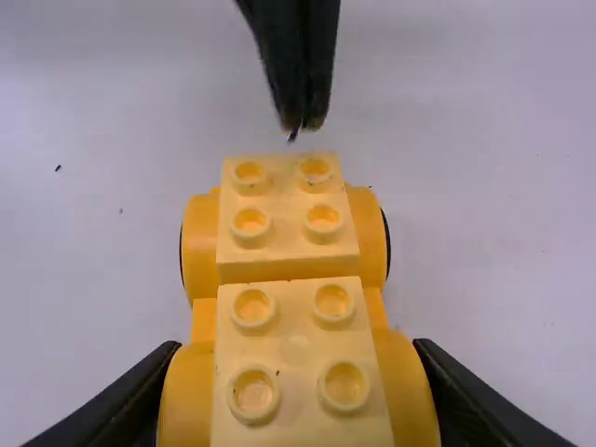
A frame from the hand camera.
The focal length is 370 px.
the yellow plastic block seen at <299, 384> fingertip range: 0.03m
